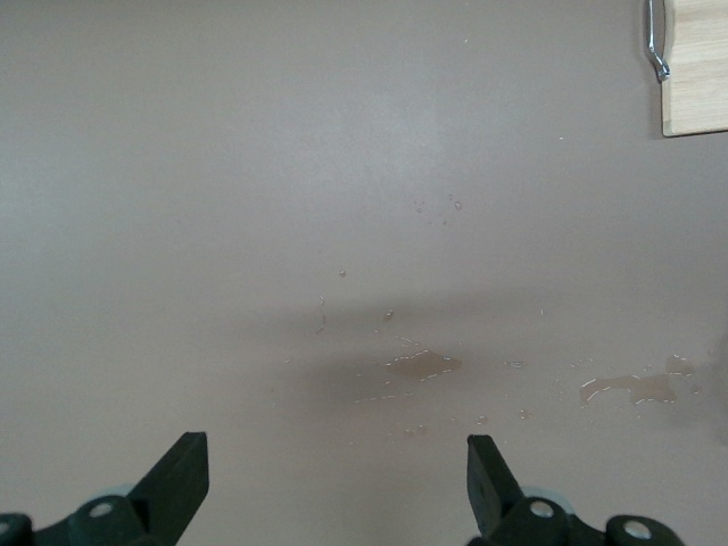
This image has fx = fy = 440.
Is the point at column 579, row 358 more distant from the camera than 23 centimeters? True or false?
true
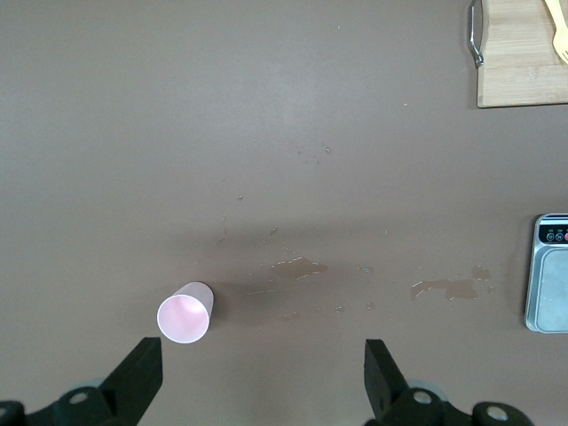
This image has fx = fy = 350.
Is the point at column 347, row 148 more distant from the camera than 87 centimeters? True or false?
false
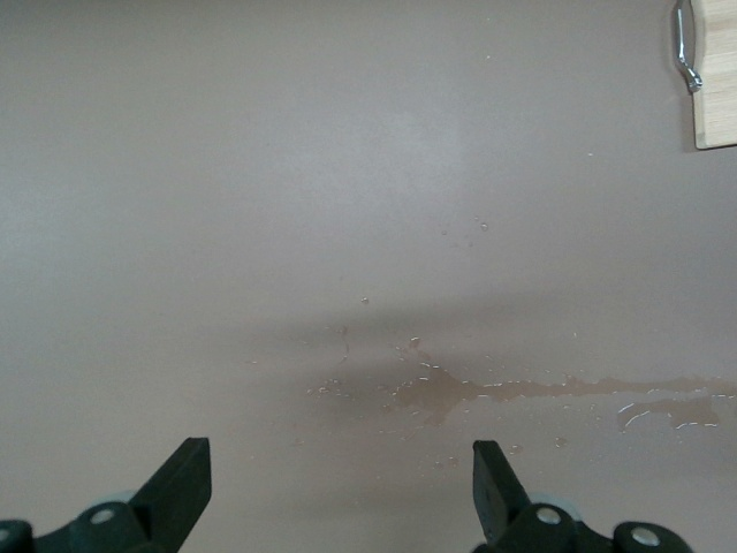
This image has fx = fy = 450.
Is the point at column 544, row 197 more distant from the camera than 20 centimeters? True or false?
true
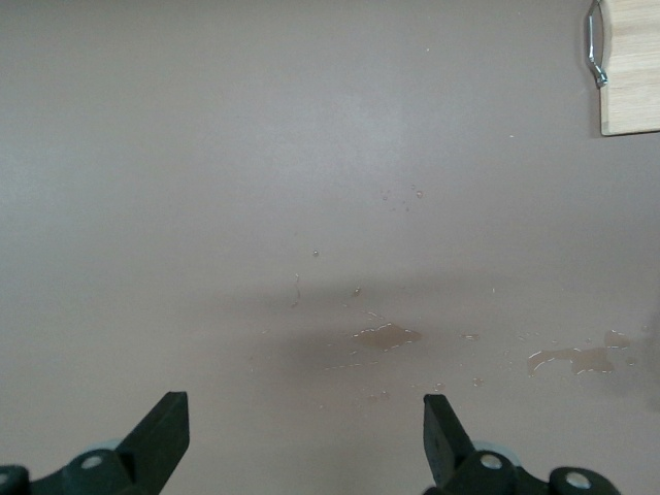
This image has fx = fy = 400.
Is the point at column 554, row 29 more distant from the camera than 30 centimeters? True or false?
true
